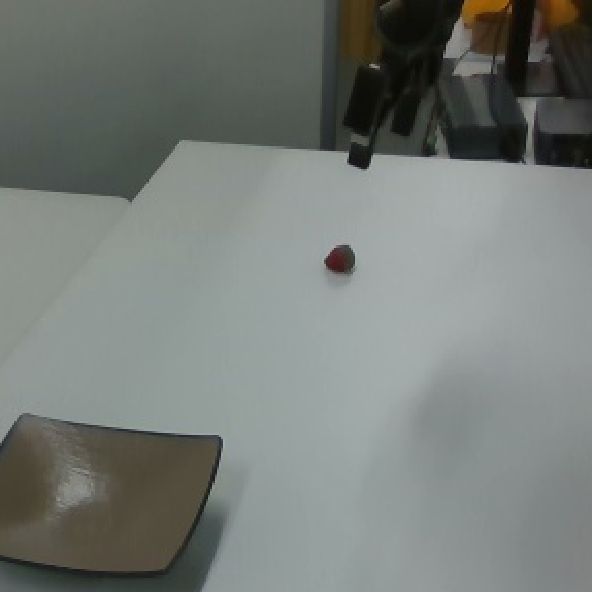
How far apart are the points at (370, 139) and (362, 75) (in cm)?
6.9
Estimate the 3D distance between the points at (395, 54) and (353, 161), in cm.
10.5
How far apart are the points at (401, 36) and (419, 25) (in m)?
0.02
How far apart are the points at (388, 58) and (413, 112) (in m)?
0.11
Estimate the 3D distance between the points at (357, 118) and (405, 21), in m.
0.09
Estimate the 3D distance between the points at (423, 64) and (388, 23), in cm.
6.7
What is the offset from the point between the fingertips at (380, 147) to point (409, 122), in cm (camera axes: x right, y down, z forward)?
3.2, -2.9, 1.5
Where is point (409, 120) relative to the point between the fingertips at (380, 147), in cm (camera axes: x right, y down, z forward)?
3.2, -3.0, 1.4
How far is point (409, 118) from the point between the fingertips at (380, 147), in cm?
4.7
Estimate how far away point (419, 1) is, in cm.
110.4
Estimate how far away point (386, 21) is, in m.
1.12
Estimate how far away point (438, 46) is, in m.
1.13
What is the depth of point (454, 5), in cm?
111.1
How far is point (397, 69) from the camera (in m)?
1.14
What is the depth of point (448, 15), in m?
1.11
